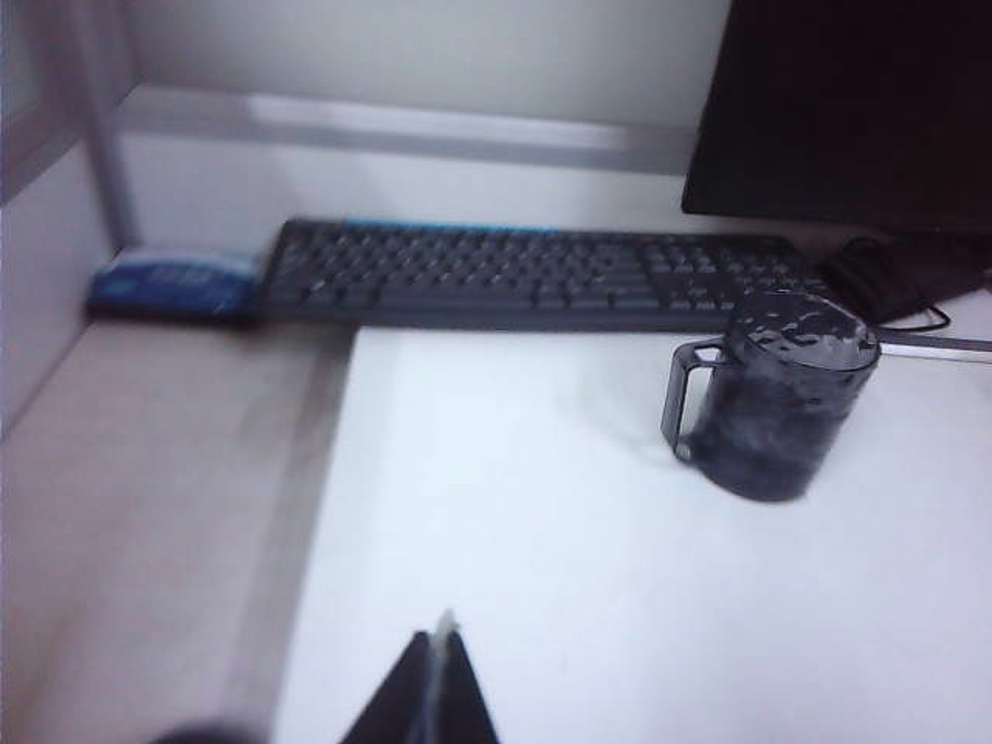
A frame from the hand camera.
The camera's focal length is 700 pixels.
Input: If the photo were mistakenly rotated 180 degrees and then flipped left-to-right, which side of centre would the cup be on, right or left?
Output: Right.
Input: With the gripper at the image centre, which of its sides is more likely to bump the cup, right or left?
Output: Right.
